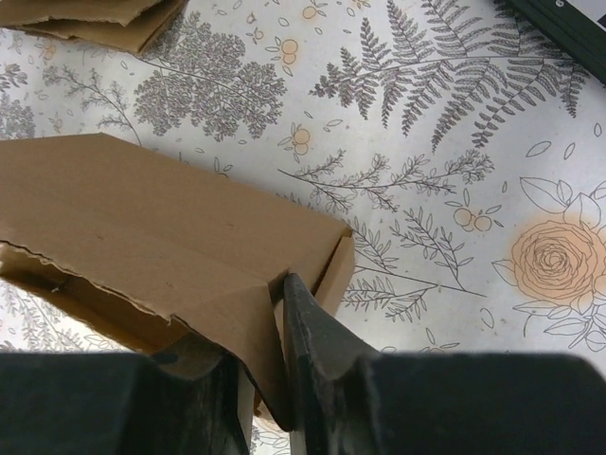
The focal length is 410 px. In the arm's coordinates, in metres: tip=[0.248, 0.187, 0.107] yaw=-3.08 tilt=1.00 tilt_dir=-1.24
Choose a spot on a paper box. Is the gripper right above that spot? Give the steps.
Paper box: at (155, 246)
Going straight down, the gripper lands at: (270, 282)
Offset right in the image: about -0.030 m
Offset up in the image: about 0.013 m
Image right, in the arm's axes = (cos(yaw), sin(yaw)) = (cos(-3.08), sin(-3.08)) = (-0.998, -0.062)
Image up, in the arm's axes = (-sin(yaw), cos(yaw)) = (0.062, -0.998)
Move = offset right * image right + offset up * image up = -0.030 * (-0.998, -0.062) + 0.013 * (0.062, -0.998) = (0.031, -0.011) m
Target = tip + move = (0.248, 0.187) + (0.031, -0.011) = (0.279, 0.176) m
Length of the move = sqrt(0.031^2 + (-0.011)^2) = 0.033 m
Lined up (within 0.02 m)? 0.033 >= 0.02, so no
